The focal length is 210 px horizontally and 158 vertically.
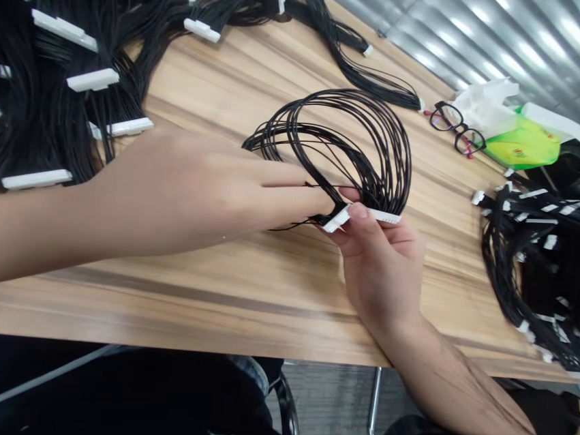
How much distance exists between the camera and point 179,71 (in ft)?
0.620

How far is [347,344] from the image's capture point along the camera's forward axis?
0.725 ft

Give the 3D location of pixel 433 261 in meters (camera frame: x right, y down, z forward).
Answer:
(0.183, 0.074, 0.288)

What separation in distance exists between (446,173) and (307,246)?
0.967 feet

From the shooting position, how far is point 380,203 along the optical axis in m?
0.157

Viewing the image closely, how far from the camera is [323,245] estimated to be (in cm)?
22.4

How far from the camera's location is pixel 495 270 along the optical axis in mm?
338

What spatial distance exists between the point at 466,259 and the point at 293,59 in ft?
1.386

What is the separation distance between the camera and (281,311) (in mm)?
194

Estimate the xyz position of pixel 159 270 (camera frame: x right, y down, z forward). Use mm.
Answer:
(-98, 52, 157)

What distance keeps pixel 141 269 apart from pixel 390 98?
410 millimetres

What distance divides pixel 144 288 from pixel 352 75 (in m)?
0.399

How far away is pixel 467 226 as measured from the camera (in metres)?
0.343

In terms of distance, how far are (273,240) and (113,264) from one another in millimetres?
122

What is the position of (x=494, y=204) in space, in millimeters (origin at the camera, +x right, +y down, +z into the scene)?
(326, -29, 358)

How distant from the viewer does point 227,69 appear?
0.213 m

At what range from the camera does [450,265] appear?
0.305m
